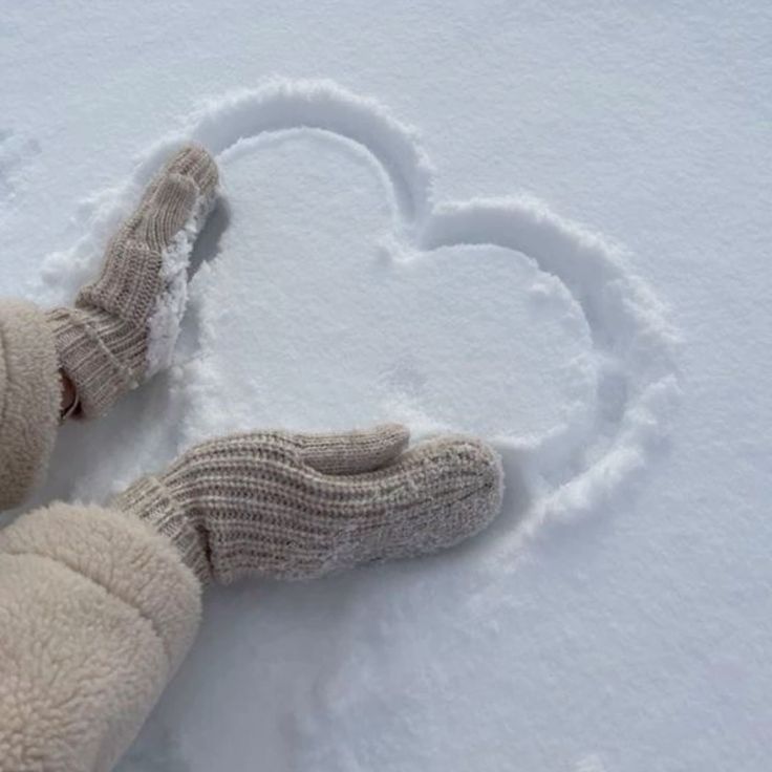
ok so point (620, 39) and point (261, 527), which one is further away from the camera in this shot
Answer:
point (620, 39)
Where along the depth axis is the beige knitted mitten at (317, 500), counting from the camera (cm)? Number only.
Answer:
93.1
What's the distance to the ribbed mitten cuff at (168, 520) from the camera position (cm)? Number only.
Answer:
91.4
